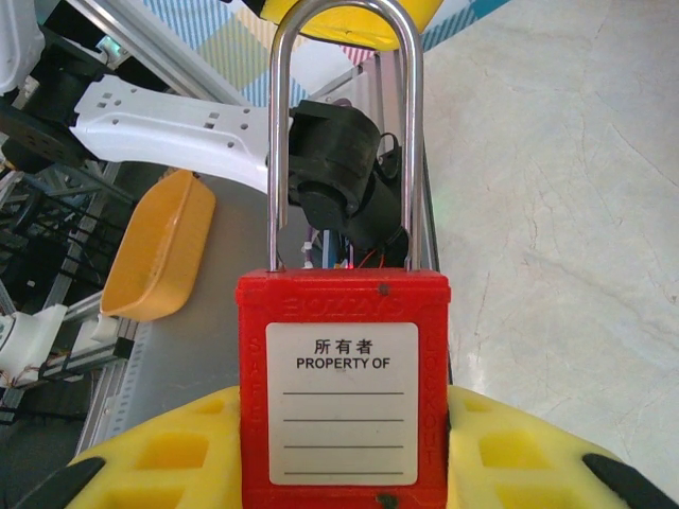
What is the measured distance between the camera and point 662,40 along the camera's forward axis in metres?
0.336

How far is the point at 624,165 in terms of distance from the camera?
0.309 meters

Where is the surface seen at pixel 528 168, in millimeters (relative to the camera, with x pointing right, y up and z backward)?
(168, 76, -359)

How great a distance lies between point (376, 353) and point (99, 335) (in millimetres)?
760

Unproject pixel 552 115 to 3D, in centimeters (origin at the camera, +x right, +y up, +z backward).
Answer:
(19.4, 12.6, -36.9)

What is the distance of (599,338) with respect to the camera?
26.8cm

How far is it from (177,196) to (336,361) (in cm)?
68.7

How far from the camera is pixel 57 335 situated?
0.820 meters

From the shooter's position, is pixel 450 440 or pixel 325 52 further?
pixel 325 52

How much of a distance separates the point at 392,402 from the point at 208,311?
522 mm

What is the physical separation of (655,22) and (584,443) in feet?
1.404

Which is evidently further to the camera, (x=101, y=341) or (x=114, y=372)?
(x=101, y=341)

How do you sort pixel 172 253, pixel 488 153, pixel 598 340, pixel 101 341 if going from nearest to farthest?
pixel 598 340, pixel 488 153, pixel 172 253, pixel 101 341

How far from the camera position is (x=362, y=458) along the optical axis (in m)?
0.075

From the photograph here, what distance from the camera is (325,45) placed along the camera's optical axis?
59.0 cm

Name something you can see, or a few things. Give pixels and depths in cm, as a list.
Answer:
- red padlock (341, 395): 7.4 cm

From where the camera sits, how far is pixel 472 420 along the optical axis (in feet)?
0.242

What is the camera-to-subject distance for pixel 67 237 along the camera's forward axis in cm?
295.0
